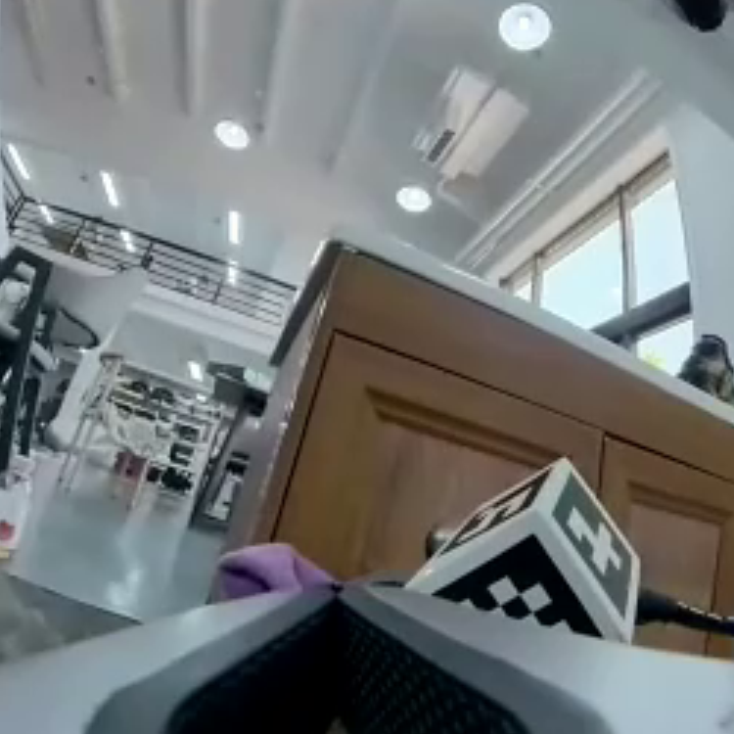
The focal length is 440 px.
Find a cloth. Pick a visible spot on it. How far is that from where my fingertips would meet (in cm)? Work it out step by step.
Where the fingertips would meet: at (366, 573), depth: about 11.0 cm
Cloth: at (268, 568), depth: about 24.2 cm
Ahead = object depth - fingertip depth = 24.2 - 11.0 = 13.2 cm
Right of the fingertips: about -4.7 cm
Down from the fingertips: about 6.2 cm
Total distance = sqrt(ahead^2 + right^2 + down^2) = sqrt(13.2^2 + (-4.7)^2 + 6.2^2) = 15.3 cm
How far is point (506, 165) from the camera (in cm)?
586.2
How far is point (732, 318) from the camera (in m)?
2.611
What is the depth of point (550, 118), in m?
4.943
